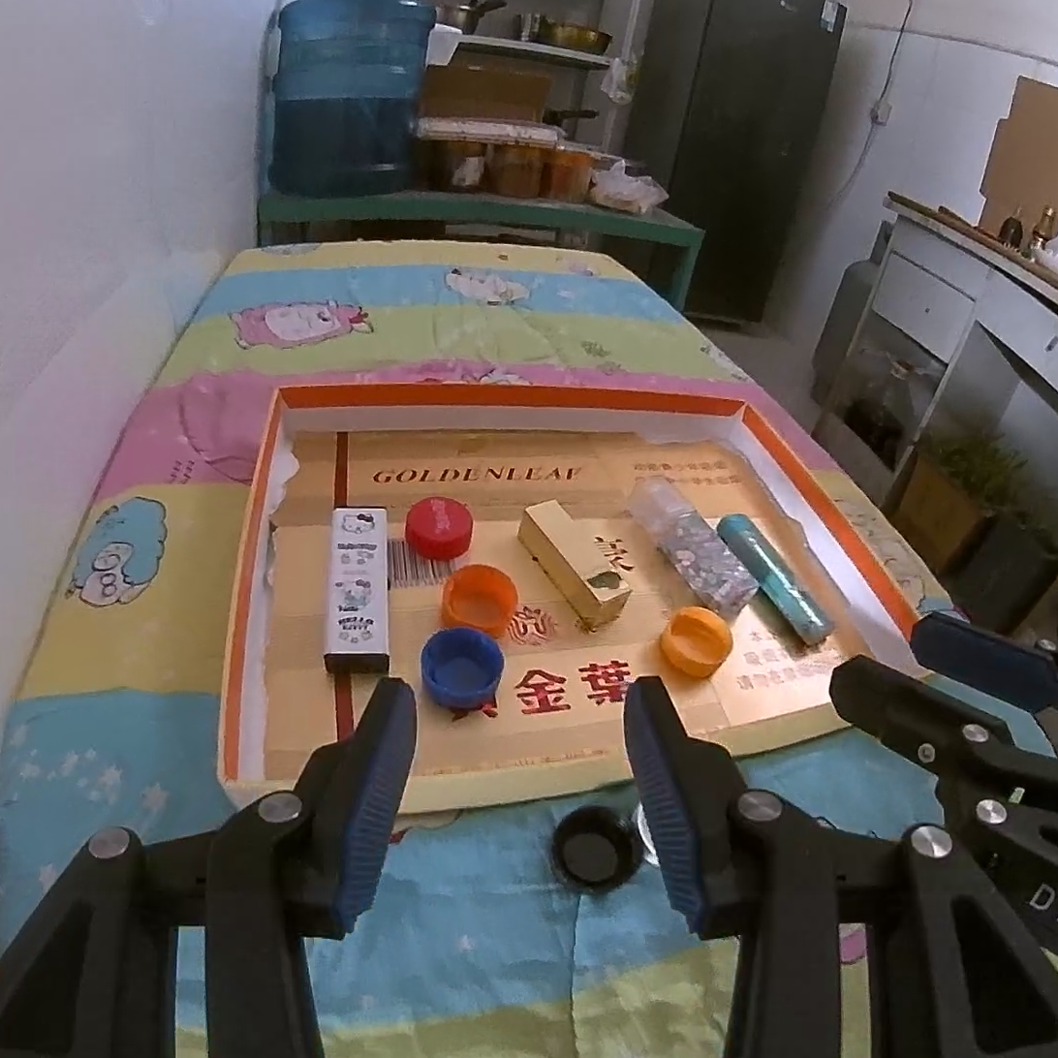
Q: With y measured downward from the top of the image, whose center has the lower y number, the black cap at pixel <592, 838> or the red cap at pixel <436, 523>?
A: the red cap
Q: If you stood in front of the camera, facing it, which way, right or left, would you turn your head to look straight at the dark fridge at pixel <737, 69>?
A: left
